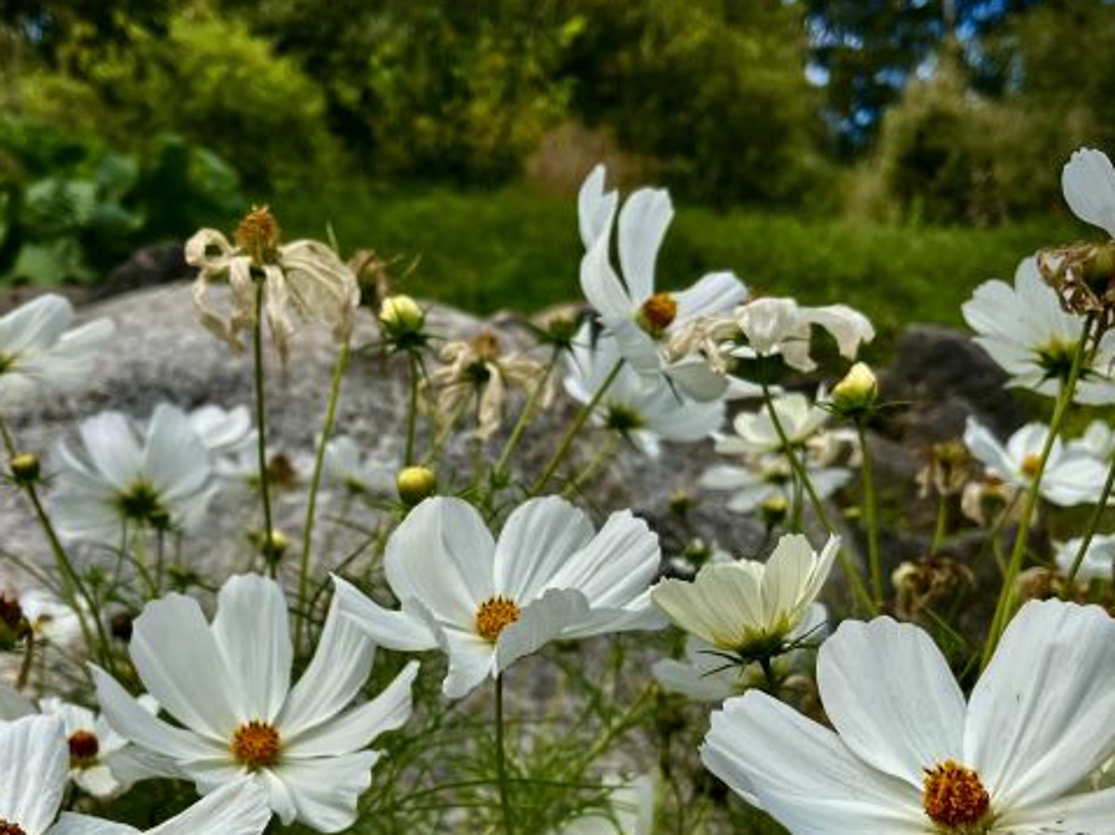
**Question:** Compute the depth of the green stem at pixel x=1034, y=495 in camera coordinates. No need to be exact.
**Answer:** 38 cm

